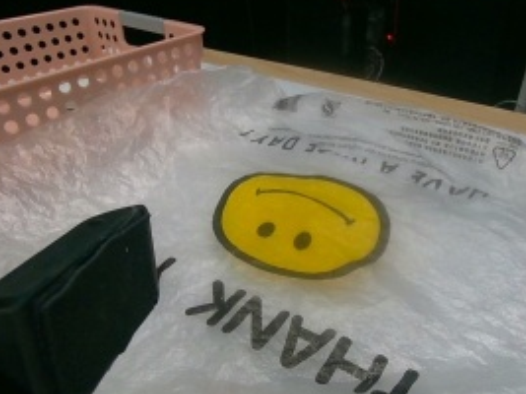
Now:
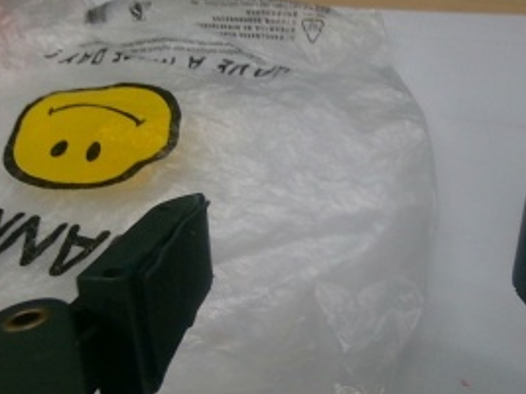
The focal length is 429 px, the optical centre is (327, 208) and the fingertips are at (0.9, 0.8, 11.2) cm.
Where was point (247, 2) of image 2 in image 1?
[439, 121]
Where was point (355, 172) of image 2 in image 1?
out of view
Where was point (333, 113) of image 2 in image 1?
out of view
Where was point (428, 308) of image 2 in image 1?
out of view
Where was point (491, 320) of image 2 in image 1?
out of view
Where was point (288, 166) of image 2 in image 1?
[500, 296]
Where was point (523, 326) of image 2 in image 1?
out of view
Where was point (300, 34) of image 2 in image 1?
[489, 159]
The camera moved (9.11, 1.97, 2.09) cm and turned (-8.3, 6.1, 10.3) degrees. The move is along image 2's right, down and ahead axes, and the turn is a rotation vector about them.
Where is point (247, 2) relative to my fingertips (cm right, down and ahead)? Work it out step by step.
Match in image 1: (439, 121)
Lens distortion: small
Without the rotation = (439, 121) rotated by (8.3, -6.1, -10.3) degrees = (372, 41)
Parallax in x = 372 - 247 = 125 px
Pixels from centre = 372 - 327 = 45 px
Depth = (focal length × move right - pixels from centre × move ahead) / parallax = (429 × 9.11 - 45 × 2.09) / 125 = (3908.19 - 94.05) / 125 = 3814.14 / 125 = 30.5 cm
Right of the camera = (x - centre x) × depth / focal length = (247 - 327) × 30.5 / 429 = -5.7 cm
Down from the camera = (y - centre y) × depth / focal length = (2 - 208) × 30.5 / 429 = -14.6 cm
Offset = (right, down, depth) - fingertips = (-5.7, -14.6, 30.5) - (0.9, 0.8, 11.2) = (-6.6, -15.4, 19.3) cm
Between the fingers? no
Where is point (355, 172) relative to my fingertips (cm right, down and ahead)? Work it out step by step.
Match in image 1: out of view, so can't triangulate
Estimated depth ≈ 21.1 cm
Right of the camera = (x - centre x) × depth / focal length = (355 - 327) × 21.1 / 429 = 1.4 cm
Down from the camera = (y - centre y) × depth / focal length = (172 - 208) × 21.1 / 429 = -1.8 cm
Offset = (right, down, depth) - fingertips = (1.4, -1.8, 21.1) - (0.9, 0.8, 11.2) = (0.5, -2.6, 9.9) cm
Between the fingers? no
